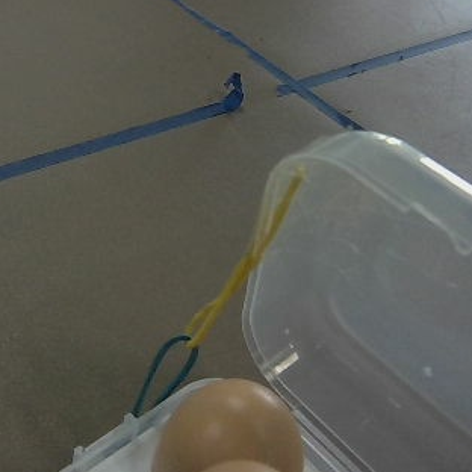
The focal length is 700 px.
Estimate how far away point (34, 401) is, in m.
0.252
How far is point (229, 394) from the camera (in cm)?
19.8
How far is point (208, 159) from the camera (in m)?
0.384
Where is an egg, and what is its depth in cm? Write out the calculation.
Pixel: (233, 419)
Endpoints: (156, 448), (296, 424)
Span in pixels = √((296 - 156)² + (448 - 424)²) = 142 px
True span ≈ 4.0 cm
Distance = focal length × true span / span in pixels = 700 × 4.0 / 142 = 19.7 cm
